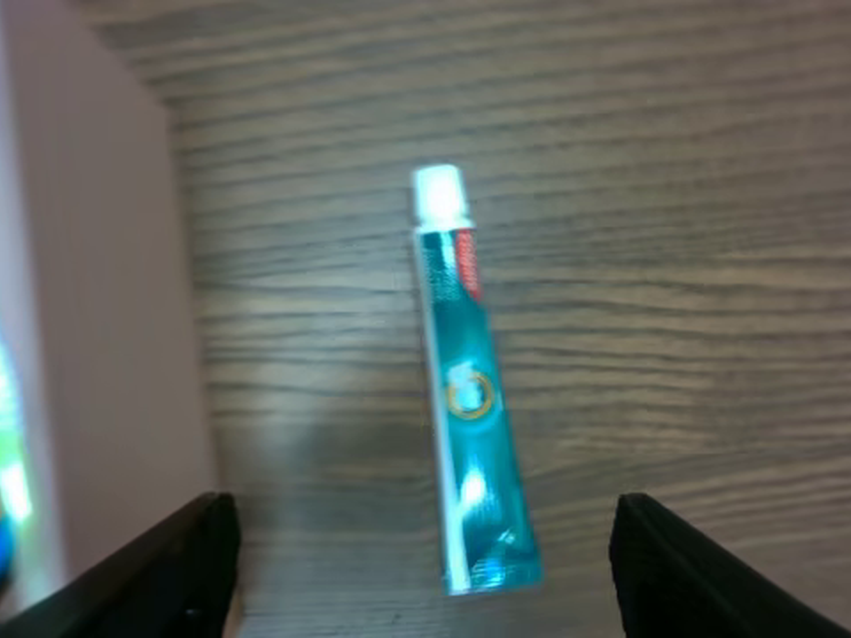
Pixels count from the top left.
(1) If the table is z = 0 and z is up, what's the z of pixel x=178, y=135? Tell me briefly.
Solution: Pixel x=178, y=135 is 0.0 centimetres above the table.
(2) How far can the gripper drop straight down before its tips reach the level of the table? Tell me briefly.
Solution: The tool tip's height over the table is 10.9 centimetres.
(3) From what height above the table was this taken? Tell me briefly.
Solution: The lens's height over the table is 20.6 centimetres.
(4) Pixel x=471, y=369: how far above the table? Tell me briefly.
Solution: Relative to the table, the height of pixel x=471, y=369 is 1.8 centimetres.
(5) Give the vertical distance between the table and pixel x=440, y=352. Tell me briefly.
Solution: Relative to the table, the height of pixel x=440, y=352 is 1.6 centimetres.
